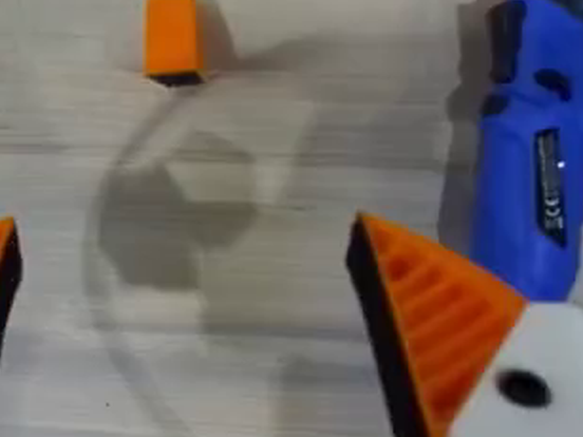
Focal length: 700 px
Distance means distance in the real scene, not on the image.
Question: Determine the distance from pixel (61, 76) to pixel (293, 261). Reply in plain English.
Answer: Going straight from pixel (61, 76) to pixel (293, 261) covers 15.0 centimetres.

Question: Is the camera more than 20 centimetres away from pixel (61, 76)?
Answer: Yes.

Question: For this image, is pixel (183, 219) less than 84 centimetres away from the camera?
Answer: Yes.

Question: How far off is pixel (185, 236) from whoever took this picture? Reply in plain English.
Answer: The depth of pixel (185, 236) is 35.1 centimetres.

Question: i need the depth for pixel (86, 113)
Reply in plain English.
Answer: The distance from the camera to pixel (86, 113) is 33.7 centimetres.

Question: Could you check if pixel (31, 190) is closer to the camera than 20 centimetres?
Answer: No.

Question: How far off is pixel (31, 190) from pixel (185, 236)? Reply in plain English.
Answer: The 3D distance between pixel (185, 236) and pixel (31, 190) comes to 8.3 centimetres.

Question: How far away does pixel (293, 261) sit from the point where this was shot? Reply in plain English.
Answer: The distance from the camera to pixel (293, 261) is 35.8 centimetres.

